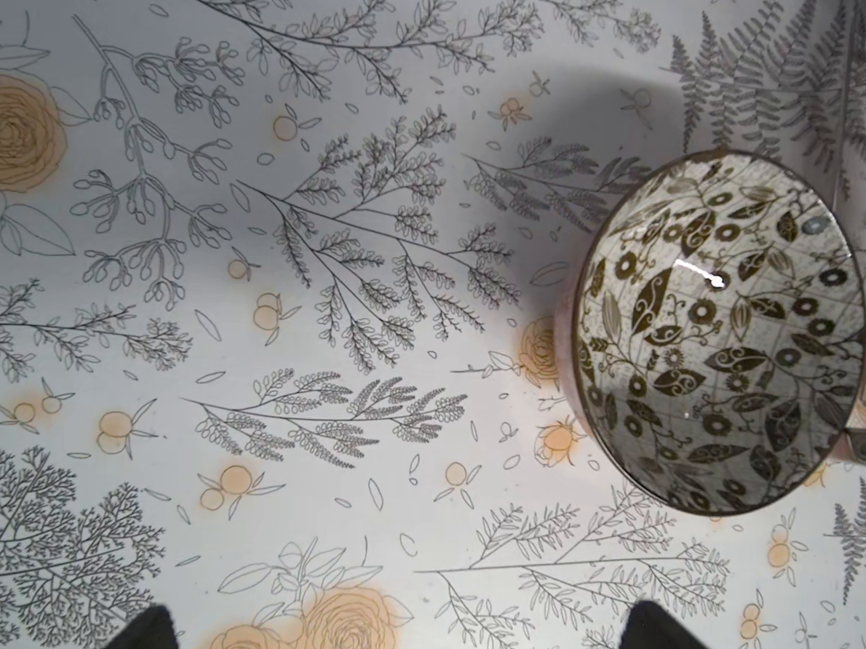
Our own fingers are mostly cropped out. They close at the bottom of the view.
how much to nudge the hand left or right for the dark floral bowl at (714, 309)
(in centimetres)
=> 14.2cm to the right
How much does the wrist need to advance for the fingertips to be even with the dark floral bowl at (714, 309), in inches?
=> About 5.5in
